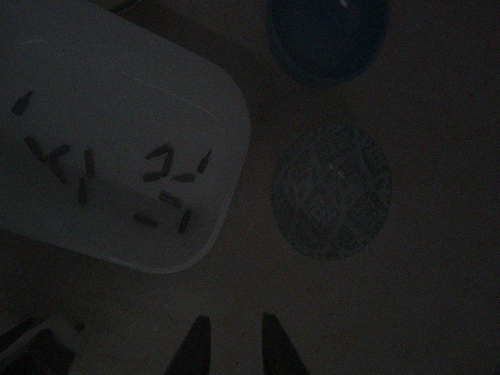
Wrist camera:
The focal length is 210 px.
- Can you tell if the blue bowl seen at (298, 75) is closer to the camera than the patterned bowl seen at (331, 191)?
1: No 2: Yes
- 2: Yes
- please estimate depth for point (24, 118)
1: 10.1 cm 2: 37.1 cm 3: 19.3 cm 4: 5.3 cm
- 3: 19.3 cm
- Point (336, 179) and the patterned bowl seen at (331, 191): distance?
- 1.4 cm
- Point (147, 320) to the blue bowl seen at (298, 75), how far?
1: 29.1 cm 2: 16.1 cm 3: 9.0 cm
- 1: 29.1 cm
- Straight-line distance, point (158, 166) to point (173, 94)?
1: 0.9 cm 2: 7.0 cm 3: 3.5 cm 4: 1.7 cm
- 2: 7.0 cm
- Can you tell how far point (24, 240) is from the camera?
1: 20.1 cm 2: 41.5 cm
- 1: 20.1 cm
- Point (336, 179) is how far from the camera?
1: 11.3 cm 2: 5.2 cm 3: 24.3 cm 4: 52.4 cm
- 3: 24.3 cm
